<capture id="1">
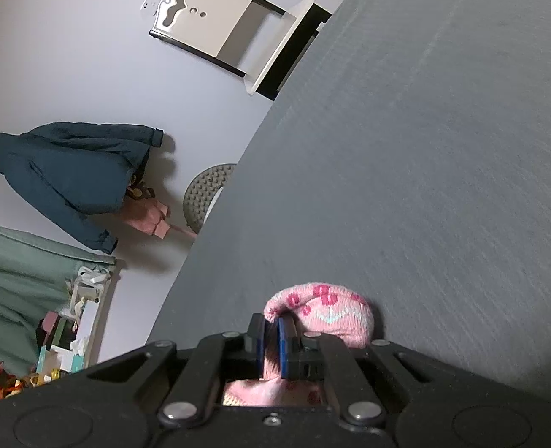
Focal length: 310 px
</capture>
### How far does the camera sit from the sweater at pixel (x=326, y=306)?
11.1 cm

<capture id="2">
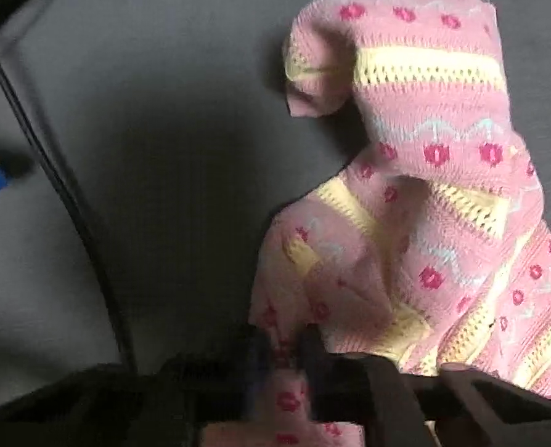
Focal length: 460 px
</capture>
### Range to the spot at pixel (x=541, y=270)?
17.3 cm

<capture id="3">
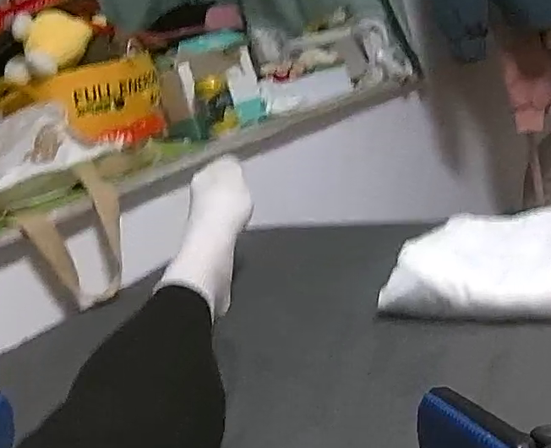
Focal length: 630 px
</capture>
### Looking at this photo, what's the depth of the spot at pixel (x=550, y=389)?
38.3 cm

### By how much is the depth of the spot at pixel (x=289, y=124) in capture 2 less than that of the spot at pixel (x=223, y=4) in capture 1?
89.7 cm

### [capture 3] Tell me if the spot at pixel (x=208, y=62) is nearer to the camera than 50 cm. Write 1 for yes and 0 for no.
0

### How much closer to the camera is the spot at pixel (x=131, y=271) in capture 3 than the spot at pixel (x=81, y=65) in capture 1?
25.5 cm

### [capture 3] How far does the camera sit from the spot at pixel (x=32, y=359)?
70.5 cm

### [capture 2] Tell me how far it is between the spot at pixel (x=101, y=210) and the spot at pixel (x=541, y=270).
18.8 cm

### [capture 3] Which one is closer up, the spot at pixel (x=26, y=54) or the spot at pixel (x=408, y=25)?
the spot at pixel (x=26, y=54)

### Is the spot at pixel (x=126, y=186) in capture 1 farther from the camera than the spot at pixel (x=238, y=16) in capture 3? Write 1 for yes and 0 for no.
0

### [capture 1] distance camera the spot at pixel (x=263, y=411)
5.7 cm

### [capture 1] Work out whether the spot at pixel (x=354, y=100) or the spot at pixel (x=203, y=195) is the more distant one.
the spot at pixel (x=203, y=195)

